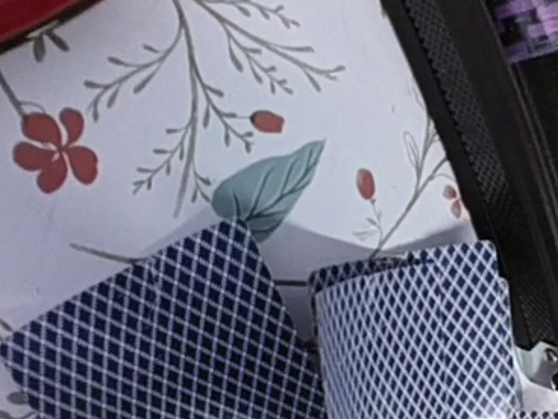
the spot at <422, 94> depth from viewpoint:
0.141 metres
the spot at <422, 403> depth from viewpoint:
0.122 metres
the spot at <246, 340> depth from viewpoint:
0.116 metres
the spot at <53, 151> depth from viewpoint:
0.104 metres
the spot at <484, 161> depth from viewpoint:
0.130 metres
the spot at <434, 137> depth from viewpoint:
0.142 metres
